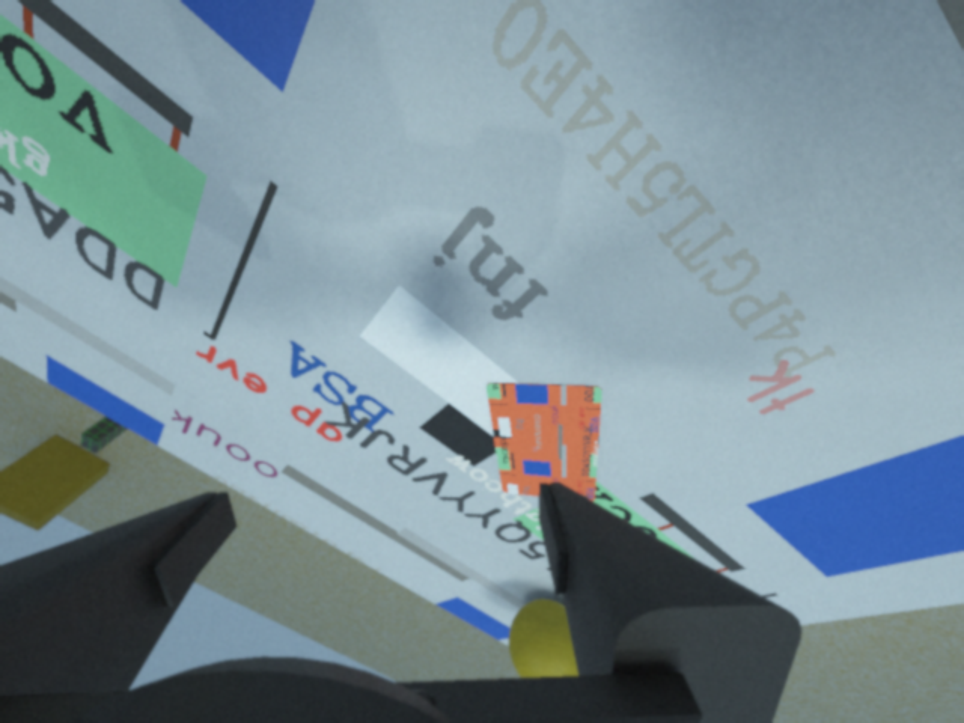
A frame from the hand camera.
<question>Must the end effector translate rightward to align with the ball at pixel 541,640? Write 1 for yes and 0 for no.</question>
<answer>1</answer>
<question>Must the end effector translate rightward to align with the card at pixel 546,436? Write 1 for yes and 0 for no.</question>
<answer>1</answer>
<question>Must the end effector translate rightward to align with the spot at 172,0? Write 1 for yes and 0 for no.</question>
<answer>0</answer>
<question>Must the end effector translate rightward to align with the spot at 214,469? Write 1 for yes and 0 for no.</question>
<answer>0</answer>
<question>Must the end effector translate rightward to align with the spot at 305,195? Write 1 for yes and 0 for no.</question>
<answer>0</answer>
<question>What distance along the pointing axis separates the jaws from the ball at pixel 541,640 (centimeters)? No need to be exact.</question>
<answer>10</answer>
